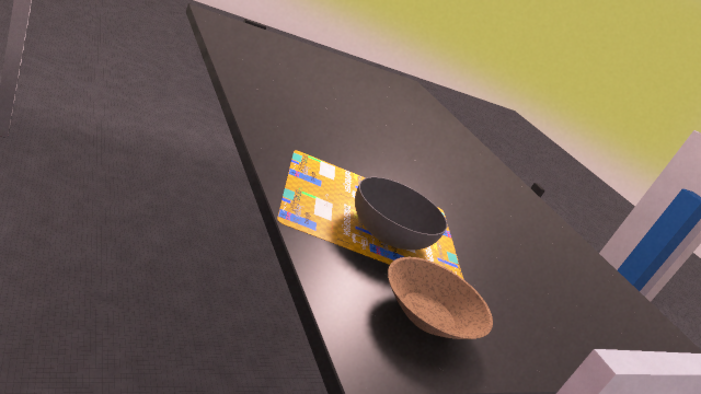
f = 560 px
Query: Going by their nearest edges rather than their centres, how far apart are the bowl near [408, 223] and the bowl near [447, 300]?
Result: Roughly 3.9 cm
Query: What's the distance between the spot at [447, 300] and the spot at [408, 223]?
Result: Roughly 20.3 cm
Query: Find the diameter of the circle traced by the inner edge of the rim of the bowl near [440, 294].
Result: Roughly 15.3 cm
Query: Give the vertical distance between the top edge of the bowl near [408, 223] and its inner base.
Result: Roughly 5.6 cm
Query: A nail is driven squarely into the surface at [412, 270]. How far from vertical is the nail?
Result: Roughly 44 deg
